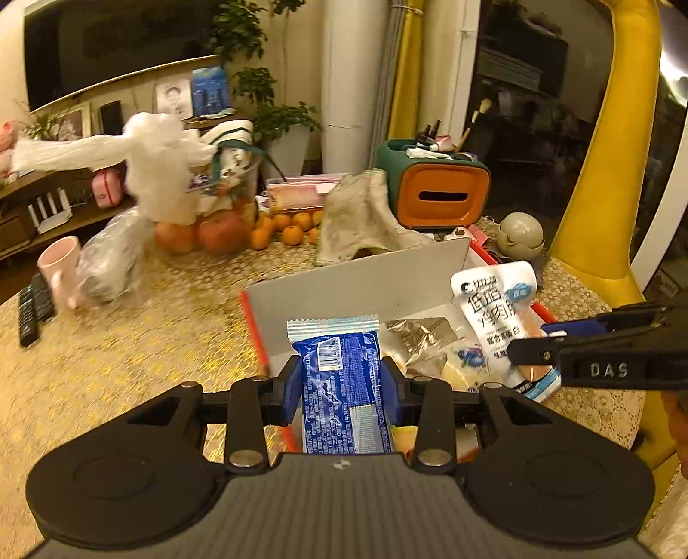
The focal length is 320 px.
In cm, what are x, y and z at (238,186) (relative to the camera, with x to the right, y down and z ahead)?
(-16.4, -15.7, 47.5)

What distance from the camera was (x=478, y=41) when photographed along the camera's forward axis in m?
1.063

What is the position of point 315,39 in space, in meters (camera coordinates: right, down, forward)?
(-0.140, -1.339, 1.370)

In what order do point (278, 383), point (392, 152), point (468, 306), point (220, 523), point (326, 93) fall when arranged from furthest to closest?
point (326, 93) → point (392, 152) → point (468, 306) → point (278, 383) → point (220, 523)

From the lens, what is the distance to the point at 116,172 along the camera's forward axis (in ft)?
4.114

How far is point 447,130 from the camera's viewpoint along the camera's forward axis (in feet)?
4.699

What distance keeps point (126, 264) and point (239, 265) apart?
0.598 ft

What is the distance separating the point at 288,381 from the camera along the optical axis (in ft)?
0.367

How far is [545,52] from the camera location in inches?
53.28

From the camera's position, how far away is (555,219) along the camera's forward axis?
2019mm

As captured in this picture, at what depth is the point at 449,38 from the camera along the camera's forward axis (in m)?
1.110

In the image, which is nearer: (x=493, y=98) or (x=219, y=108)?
(x=219, y=108)

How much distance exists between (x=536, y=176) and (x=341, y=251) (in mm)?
2501

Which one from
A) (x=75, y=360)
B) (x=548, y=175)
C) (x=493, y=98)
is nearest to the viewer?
(x=75, y=360)

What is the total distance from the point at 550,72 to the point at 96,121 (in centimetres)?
284.0

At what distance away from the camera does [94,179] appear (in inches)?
47.12

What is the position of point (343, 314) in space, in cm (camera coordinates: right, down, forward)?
(0.2, 3.3, 36.9)

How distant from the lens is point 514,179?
2214 mm

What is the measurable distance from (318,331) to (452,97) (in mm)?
1589

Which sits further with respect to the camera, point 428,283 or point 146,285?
point 146,285

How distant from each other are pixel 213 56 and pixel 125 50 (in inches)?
19.71

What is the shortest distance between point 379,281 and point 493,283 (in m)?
0.160

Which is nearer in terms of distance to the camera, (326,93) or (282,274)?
(282,274)
